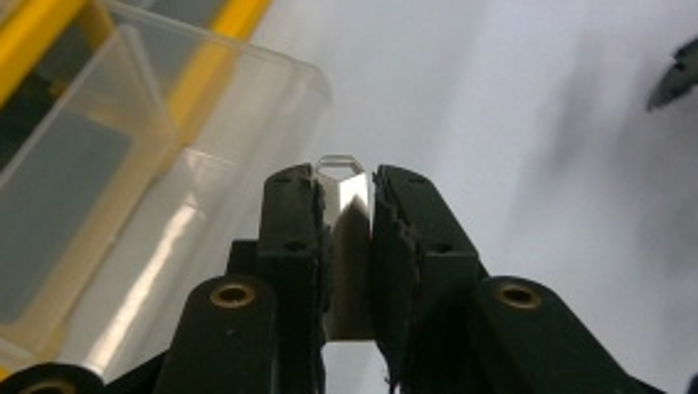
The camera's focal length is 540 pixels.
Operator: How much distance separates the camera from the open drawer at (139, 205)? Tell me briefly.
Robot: Somewhere near 0.254 metres.
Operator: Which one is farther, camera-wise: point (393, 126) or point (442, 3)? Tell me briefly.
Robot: Point (442, 3) lies farther out.
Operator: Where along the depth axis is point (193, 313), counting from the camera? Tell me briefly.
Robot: It's roughly 0.067 metres from the lens.
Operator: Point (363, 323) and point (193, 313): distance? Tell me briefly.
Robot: I get 0.035 metres.
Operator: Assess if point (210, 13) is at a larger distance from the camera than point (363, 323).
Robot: Yes
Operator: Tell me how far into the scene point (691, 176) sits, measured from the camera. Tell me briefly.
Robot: Roughly 0.282 metres.
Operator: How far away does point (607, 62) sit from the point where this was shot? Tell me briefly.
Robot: It's roughly 0.314 metres from the lens.
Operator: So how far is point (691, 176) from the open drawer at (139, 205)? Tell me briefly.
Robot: Just about 0.273 metres.
